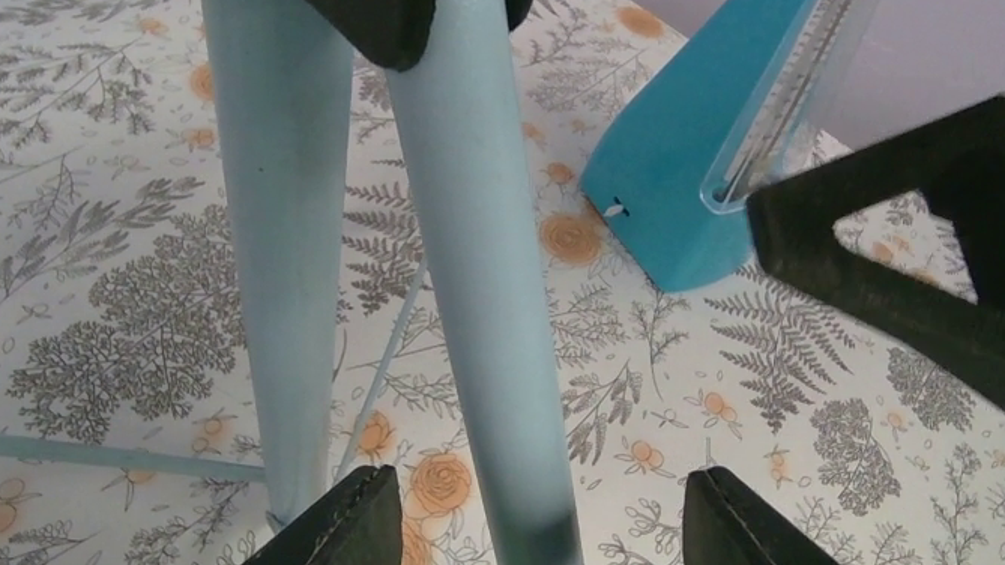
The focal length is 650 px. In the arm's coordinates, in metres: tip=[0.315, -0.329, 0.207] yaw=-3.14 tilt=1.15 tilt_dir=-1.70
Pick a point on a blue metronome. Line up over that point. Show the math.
Blue metronome: at (714, 132)
Going straight down, the gripper lands at: (545, 502)
Gap right in the picture ~ 0.122 m
Gap up in the picture ~ 0.242 m
Picture right, in the arm's axes = (cos(yaw), sin(yaw)) = (cos(-3.14), sin(-3.14)) = (-1.000, -0.002)
Picture up, in the arm's axes = (-sin(yaw), cos(yaw)) = (0.002, -1.000)
Move = gap right * picture right + gap up * picture up = 0.122 * (-1.000, -0.002) + 0.242 * (0.002, -1.000) = (-0.122, -0.242) m
Goal = tip + move = (0.315, -0.329) + (-0.122, -0.242) = (0.193, -0.571) m
Distance to move = sqrt((-0.122)**2 + (-0.242)**2) = 0.271 m
Already lined up (within 0.02 m)? 0.271 >= 0.02, so no
